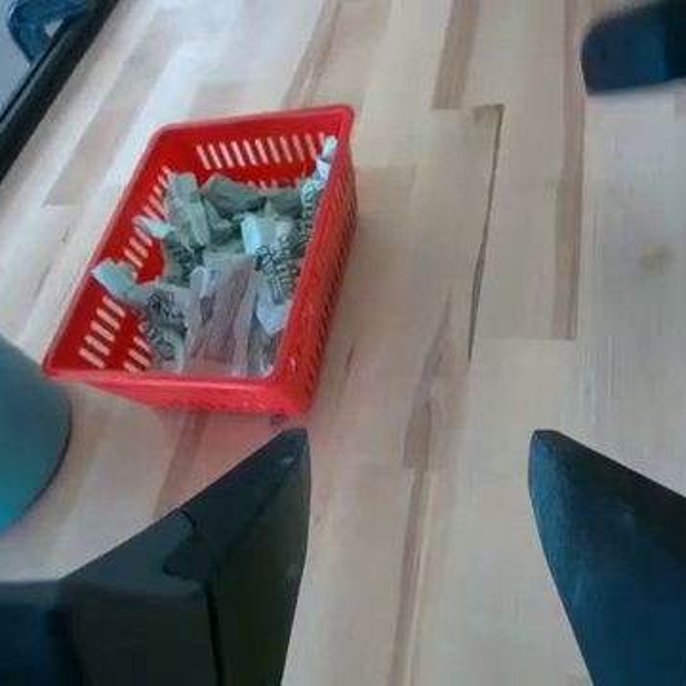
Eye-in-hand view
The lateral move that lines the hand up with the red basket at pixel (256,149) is 2.7 inches left.
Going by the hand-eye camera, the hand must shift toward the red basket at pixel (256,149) up.
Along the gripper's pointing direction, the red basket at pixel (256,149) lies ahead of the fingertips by 9.4 inches.
